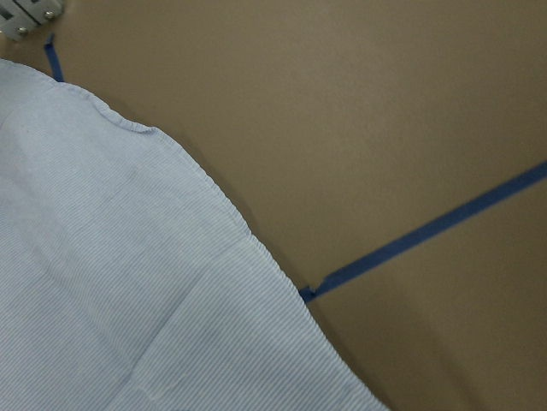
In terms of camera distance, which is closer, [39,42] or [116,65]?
[116,65]

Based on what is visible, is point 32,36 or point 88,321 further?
point 32,36

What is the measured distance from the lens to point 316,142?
0.279 metres

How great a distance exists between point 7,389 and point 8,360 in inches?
0.77

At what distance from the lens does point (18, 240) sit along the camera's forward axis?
1.024 feet

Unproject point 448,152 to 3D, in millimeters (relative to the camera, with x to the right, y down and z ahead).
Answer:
(112, -33, 254)

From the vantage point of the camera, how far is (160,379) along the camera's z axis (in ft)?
0.809

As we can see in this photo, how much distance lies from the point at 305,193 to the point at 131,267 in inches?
5.18

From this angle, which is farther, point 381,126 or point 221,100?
point 221,100

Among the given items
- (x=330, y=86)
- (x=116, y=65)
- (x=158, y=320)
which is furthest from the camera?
(x=116, y=65)

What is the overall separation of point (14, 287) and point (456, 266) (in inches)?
12.44

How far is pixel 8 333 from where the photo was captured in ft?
0.951

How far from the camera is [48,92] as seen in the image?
35.3cm

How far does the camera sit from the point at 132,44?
1.149ft

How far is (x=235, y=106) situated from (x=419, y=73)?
5.28 inches

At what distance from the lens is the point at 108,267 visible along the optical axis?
278 millimetres

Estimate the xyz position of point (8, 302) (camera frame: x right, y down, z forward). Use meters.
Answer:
(-0.202, 0.075, 0.299)

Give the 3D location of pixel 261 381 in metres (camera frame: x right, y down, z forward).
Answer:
(-0.008, 0.104, 0.232)

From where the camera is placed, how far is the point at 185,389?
24.1cm

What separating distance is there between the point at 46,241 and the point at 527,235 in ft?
1.082

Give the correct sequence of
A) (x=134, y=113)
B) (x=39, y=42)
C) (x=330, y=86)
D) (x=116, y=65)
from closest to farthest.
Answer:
(x=330, y=86) → (x=134, y=113) → (x=116, y=65) → (x=39, y=42)

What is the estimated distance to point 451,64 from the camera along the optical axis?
268 millimetres

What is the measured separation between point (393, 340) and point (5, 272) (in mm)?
292
